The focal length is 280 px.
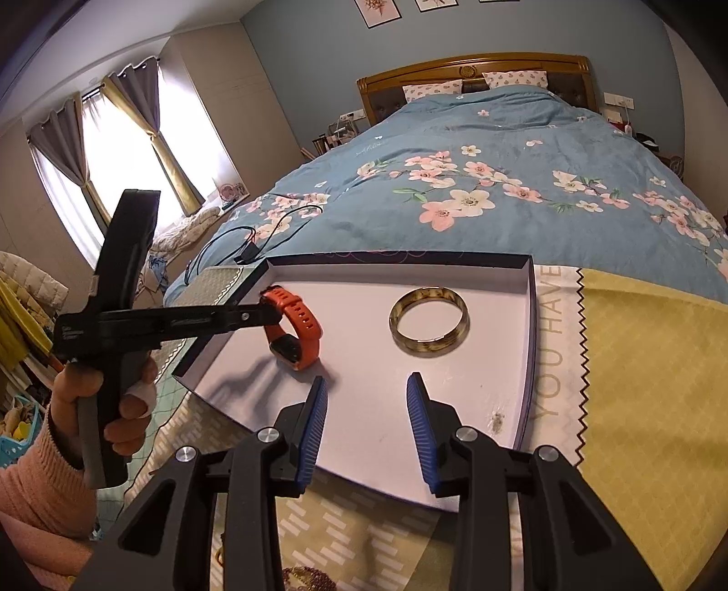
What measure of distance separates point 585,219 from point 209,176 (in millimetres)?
2837

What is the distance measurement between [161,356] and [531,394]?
17.00 inches

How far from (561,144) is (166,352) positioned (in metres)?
1.19

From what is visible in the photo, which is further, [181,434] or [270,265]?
[270,265]

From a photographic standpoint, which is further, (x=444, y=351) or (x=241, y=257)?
(x=241, y=257)

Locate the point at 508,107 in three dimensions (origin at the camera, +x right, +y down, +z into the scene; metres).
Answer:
(0.786, -1.145, 1.069)

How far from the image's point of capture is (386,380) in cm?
19.2

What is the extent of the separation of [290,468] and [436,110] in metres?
1.86

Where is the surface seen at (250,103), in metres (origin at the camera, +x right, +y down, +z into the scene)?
(-1.073, -1.960, 1.879)

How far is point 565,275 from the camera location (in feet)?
0.61

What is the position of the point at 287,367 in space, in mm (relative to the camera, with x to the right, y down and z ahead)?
(-67, 45, 232)

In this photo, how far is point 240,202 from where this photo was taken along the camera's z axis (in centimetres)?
215.5

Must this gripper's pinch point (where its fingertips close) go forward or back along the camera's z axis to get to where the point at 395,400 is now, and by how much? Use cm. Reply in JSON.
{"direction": "forward", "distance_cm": 5.0}

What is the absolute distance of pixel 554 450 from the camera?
63 mm

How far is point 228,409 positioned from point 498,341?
0.23 m

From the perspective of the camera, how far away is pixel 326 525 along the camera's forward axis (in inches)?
5.16

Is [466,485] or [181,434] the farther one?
[181,434]

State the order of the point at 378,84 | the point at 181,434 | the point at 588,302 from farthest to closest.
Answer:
the point at 378,84, the point at 181,434, the point at 588,302

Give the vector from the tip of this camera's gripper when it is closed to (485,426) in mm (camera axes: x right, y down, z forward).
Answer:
(70, 30, 17)

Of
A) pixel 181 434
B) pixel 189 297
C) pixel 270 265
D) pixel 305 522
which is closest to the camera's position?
pixel 305 522

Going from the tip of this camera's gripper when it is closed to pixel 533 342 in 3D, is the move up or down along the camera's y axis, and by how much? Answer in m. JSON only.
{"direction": "up", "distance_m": 0.021}

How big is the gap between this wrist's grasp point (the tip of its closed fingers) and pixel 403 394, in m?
0.06

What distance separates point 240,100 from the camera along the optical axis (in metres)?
1.79

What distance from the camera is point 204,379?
10.17 inches

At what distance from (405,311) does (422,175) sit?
45.2 cm

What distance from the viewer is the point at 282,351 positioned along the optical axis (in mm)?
211

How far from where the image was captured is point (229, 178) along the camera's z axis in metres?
2.12
